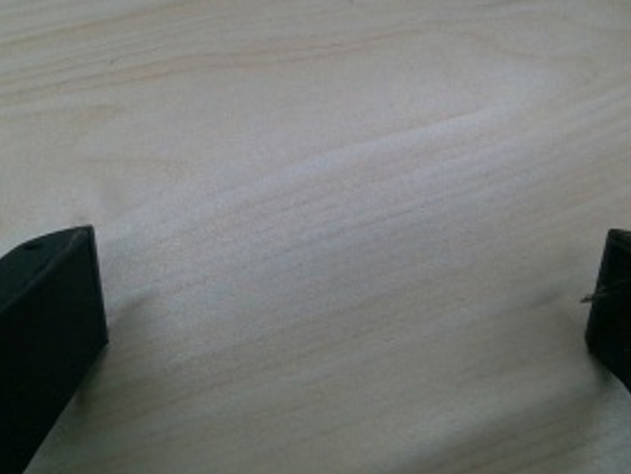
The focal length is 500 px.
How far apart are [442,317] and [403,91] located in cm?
5.7

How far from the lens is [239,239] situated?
0.105 metres

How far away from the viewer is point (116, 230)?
10.5 centimetres

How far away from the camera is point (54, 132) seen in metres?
0.116

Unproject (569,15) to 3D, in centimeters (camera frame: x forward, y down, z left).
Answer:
(13.4, -5.9, -6.8)

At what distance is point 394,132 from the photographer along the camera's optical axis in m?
0.117

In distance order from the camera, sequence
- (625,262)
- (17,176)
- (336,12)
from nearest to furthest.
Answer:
1. (625,262)
2. (17,176)
3. (336,12)

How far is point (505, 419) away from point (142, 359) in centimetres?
6.7

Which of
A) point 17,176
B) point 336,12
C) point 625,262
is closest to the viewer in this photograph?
point 625,262

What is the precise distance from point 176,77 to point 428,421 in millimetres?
97

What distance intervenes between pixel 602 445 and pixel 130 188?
0.104 metres

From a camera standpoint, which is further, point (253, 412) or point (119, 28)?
point (119, 28)

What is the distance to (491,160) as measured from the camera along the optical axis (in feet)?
0.373

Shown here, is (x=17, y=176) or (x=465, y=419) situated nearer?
(x=465, y=419)

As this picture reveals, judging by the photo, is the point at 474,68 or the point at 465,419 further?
the point at 474,68

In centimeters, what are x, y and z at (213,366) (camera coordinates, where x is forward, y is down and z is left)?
(9.4, 2.4, 1.9)

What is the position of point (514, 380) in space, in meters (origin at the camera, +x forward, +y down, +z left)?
(0.093, 0.026, -0.036)

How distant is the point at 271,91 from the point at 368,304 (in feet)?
0.190

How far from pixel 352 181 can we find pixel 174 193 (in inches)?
1.54

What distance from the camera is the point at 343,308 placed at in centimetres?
9.9

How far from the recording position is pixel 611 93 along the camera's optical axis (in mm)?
122

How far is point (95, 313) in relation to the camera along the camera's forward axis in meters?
0.082

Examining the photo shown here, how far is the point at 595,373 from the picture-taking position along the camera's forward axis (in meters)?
0.094
